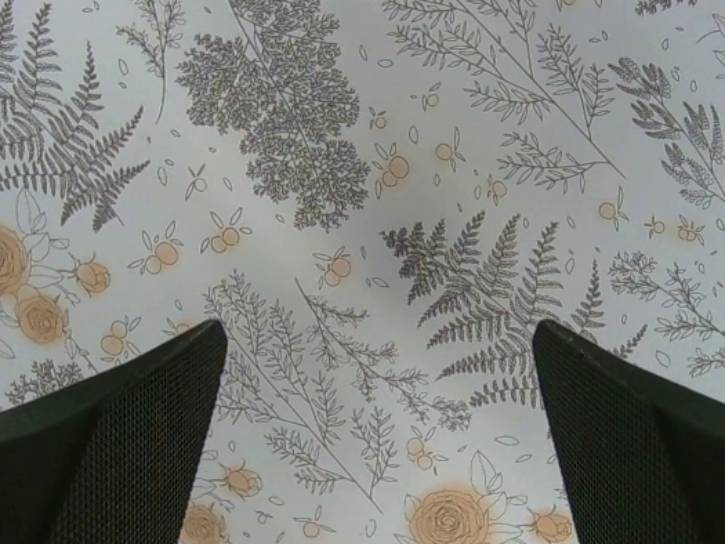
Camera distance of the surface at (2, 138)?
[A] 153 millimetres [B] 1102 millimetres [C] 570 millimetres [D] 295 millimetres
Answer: [D] 295 millimetres
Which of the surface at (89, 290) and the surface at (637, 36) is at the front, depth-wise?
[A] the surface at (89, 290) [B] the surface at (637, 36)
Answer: [B] the surface at (637, 36)
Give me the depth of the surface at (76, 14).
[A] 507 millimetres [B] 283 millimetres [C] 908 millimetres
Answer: [B] 283 millimetres
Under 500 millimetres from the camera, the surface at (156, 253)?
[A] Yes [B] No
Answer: [A] Yes
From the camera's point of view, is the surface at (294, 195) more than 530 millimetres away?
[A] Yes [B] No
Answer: [B] No
